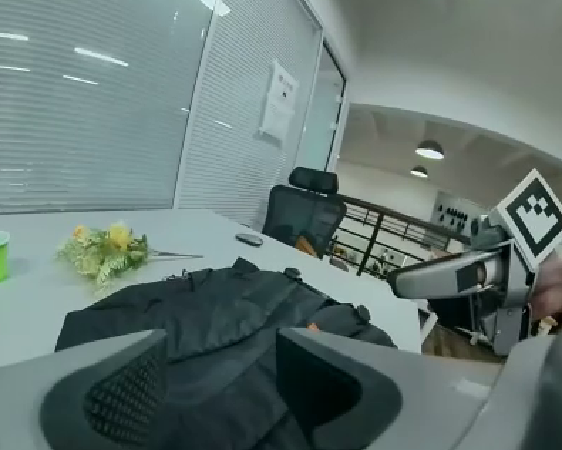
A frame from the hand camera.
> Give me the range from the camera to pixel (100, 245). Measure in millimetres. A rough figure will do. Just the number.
292
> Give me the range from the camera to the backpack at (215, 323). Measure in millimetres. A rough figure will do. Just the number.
270
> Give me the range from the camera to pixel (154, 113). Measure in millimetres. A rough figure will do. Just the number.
683
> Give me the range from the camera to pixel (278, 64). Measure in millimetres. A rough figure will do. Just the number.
1220
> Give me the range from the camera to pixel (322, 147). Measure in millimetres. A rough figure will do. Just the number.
2353
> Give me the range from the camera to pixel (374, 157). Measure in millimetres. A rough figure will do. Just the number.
3464
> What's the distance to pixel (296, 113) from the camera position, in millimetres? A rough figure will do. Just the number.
1593
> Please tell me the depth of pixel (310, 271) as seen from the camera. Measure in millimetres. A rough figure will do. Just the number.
665
